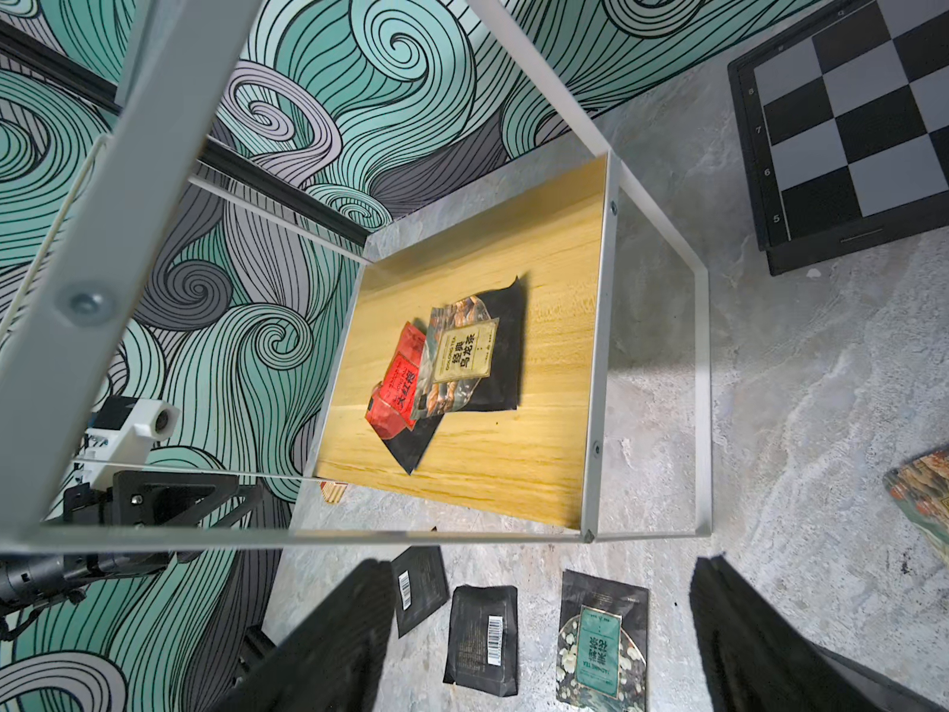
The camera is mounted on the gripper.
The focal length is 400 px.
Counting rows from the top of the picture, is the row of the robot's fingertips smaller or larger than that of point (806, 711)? Smaller
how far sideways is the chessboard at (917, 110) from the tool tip Right by 23.4 cm
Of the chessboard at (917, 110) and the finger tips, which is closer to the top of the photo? The chessboard at (917, 110)
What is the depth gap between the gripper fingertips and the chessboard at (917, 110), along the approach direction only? ~22.2 cm
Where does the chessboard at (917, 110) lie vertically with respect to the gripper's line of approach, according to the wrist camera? Up by 10.2 cm
